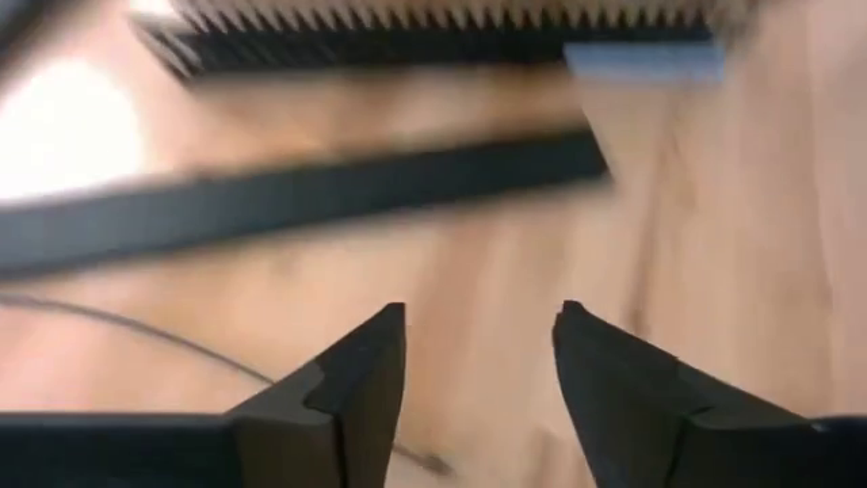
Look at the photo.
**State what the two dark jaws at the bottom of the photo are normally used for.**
They are normally used for gripping and holding objects.

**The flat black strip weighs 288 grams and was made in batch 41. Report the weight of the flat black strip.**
The flat black strip weighs 288 grams.

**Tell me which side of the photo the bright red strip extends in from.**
The strip is black, not red; it extends from the left.

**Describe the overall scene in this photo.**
A dark two-fingered gripper reaches in from the bottom edge over a blurry, light wood-toned surface. A flat black strip lies across the left and middle, with a long black toothed or slotted piece and a small blue patch near the top. A thin dark cable runs along the lower left, and a bright glare shows at the left.

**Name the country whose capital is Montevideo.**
Uruguay

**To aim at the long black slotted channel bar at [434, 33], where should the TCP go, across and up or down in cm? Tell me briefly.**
Slide 1 cm left and 9 cm up.

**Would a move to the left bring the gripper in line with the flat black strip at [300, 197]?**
yes

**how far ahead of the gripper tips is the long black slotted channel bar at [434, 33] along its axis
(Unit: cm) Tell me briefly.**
23 cm from the fingertips.

